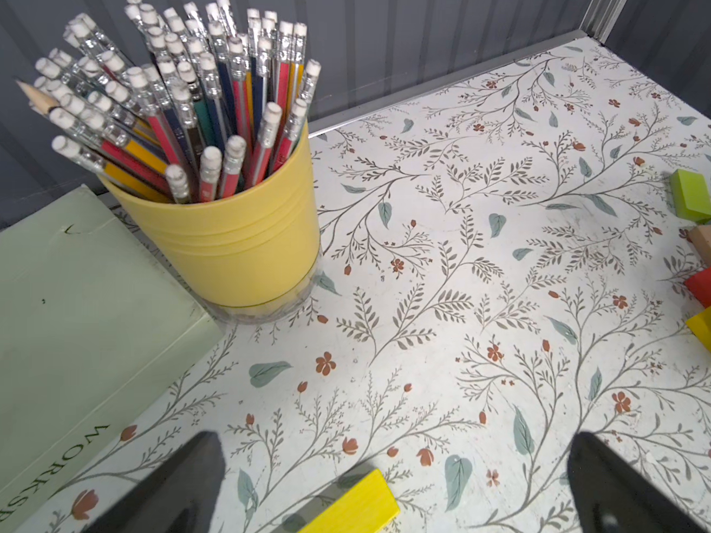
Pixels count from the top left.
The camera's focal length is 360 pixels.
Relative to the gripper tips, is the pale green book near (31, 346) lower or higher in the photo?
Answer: The pale green book near (31, 346) is higher in the photo.
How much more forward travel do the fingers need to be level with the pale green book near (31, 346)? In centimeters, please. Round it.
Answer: 13 cm or so.
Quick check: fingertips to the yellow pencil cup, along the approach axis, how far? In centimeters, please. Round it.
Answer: 13 cm forward.
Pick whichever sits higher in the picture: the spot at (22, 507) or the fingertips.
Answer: In the picture, the fingertips appear higher than the spot at (22, 507).
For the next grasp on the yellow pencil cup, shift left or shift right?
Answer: Left, as far as I can tell.
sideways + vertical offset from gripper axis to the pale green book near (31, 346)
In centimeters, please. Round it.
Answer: Move the gripper 25 cm left and 8 cm down.
